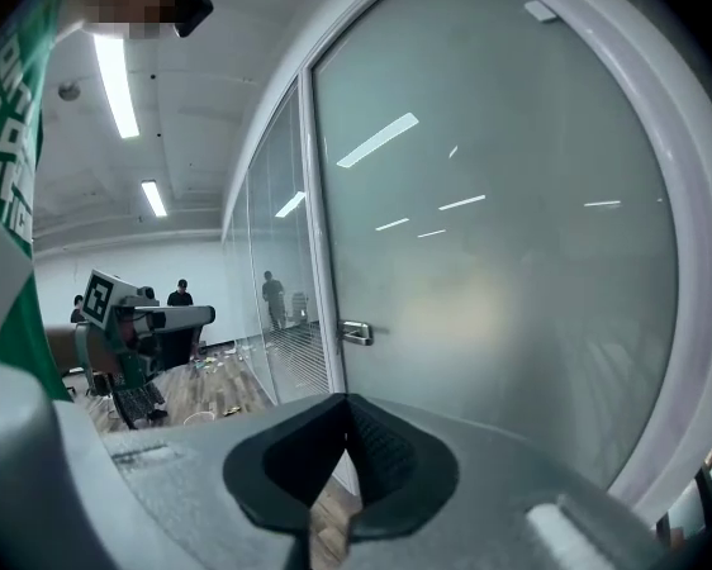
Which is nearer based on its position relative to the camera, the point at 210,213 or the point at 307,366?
the point at 307,366

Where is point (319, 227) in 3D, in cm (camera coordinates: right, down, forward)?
(-13.4, -21.6, 69.5)

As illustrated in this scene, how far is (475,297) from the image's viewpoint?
344 millimetres

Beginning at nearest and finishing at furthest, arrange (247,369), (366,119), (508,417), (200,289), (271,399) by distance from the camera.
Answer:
(508,417)
(366,119)
(271,399)
(247,369)
(200,289)

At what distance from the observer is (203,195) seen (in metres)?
3.190

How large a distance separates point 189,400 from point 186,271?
9.343 ft

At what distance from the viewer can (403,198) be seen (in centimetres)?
44.5

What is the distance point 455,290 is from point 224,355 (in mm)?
4154

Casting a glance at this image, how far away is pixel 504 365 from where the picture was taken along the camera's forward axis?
0.301 metres

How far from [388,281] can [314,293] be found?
37.8 centimetres

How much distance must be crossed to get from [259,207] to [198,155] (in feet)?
8.358

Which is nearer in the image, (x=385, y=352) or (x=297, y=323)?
(x=385, y=352)

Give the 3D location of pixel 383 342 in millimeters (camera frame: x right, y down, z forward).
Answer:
(82, 171, 552)

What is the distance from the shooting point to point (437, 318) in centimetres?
41.3

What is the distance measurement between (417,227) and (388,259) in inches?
4.57

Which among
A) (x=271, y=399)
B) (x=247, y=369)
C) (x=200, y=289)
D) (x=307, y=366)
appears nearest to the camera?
(x=307, y=366)

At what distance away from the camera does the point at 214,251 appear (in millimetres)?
3637

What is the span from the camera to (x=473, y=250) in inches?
13.36

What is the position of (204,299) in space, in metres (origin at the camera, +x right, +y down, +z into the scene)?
(-3.263, 0.282, 3.466)

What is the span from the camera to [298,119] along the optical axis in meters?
0.756

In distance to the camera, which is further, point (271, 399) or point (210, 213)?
point (210, 213)

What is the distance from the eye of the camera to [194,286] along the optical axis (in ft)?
10.944

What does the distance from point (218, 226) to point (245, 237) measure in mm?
2870
